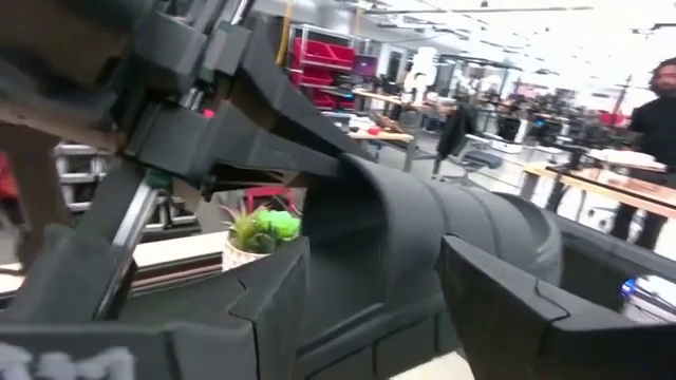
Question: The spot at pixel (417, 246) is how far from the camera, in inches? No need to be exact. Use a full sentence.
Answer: The spot at pixel (417, 246) appears at a camera distance of 5in.

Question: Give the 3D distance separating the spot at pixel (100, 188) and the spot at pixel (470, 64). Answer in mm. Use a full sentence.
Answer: The real-world distance between the spot at pixel (100, 188) and the spot at pixel (470, 64) is approximately 5435mm.

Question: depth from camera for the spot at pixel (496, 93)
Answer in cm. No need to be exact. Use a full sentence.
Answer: From the lens, the spot at pixel (496, 93) is about 484cm away.

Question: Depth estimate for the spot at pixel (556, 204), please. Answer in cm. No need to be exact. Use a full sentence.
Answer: Relative to the camera, the spot at pixel (556, 204) sits at a depth of 268cm.

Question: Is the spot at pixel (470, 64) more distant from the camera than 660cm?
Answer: no

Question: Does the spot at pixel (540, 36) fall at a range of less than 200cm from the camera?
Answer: no

